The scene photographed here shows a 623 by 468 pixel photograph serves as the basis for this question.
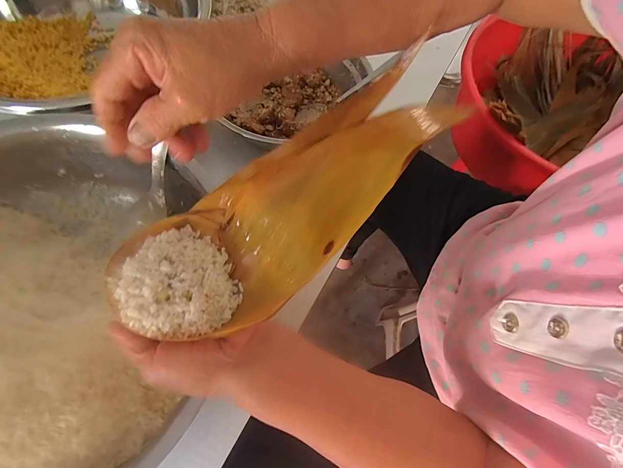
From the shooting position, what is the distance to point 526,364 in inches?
8.48

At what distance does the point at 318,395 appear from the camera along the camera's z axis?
0.714 feet

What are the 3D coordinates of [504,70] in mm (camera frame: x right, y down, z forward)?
(447, -379, 757)

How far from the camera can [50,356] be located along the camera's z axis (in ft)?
0.84

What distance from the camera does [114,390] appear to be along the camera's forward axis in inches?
10.43

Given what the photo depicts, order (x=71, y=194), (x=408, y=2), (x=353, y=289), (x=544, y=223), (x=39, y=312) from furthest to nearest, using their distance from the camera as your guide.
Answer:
1. (x=353, y=289)
2. (x=71, y=194)
3. (x=39, y=312)
4. (x=544, y=223)
5. (x=408, y=2)

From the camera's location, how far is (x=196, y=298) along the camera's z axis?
0.703 ft

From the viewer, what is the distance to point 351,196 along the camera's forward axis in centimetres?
22.8

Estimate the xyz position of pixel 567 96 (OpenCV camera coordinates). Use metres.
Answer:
(0.621, -0.333, 0.794)

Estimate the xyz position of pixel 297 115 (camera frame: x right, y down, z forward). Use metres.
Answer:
(-0.022, -0.185, 0.510)

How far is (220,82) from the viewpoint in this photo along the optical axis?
0.634 ft

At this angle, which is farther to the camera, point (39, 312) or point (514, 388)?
point (39, 312)

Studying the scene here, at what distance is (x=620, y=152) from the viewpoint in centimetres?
20.7

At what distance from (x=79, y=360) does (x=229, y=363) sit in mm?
141

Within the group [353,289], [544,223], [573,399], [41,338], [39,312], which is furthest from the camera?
[353,289]

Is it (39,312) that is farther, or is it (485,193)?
(485,193)

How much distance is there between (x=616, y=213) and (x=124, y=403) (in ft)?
1.21

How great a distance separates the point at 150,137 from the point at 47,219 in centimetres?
29.2

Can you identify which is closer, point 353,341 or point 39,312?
point 39,312

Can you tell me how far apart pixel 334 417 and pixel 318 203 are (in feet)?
0.46

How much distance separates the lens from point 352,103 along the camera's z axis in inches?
10.54

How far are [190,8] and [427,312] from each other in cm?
57.6

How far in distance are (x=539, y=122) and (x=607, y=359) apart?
80.5 centimetres
